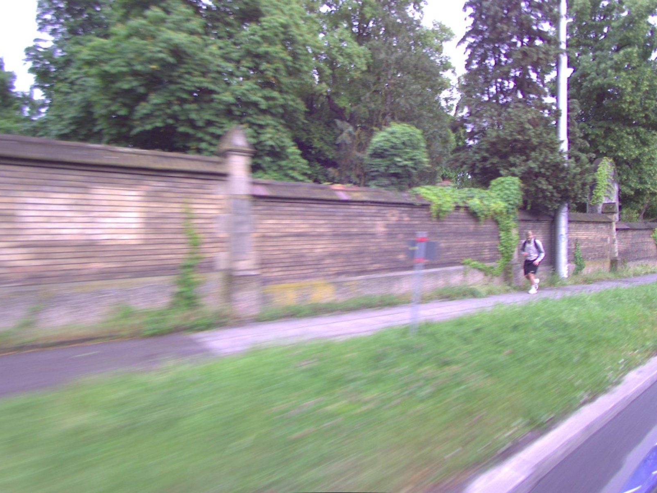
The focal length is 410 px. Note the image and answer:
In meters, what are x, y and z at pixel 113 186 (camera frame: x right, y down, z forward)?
(-3.07, -0.82, 5.93)

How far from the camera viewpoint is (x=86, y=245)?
5.74 meters

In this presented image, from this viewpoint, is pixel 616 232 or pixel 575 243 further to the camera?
pixel 616 232

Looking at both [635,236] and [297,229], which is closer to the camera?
[297,229]

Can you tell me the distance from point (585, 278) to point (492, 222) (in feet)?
18.8

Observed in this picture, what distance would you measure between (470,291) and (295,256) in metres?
4.97

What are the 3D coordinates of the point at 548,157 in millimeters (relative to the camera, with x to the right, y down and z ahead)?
(6552, -2555, 11899)

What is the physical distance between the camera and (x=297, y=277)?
7763mm

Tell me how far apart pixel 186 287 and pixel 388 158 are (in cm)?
523

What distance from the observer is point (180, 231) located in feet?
21.3

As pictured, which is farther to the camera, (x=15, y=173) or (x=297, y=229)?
(x=297, y=229)

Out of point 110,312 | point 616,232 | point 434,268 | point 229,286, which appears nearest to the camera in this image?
point 110,312

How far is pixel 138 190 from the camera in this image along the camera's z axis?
611 cm

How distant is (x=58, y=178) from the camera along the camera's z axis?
5.54m

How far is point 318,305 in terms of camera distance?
7555 mm

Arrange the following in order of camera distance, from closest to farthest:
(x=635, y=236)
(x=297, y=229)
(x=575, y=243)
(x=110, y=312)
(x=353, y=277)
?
(x=110, y=312) → (x=297, y=229) → (x=353, y=277) → (x=575, y=243) → (x=635, y=236)

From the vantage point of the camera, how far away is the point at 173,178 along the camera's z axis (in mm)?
6408

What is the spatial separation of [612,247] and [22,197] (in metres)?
20.3

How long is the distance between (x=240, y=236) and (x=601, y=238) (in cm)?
1625

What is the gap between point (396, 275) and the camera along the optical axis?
9.34m

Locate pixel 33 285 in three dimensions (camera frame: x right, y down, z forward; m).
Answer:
(-3.81, 0.48, 5.41)

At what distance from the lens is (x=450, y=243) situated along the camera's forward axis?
1057 centimetres

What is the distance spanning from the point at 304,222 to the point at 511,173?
751 cm
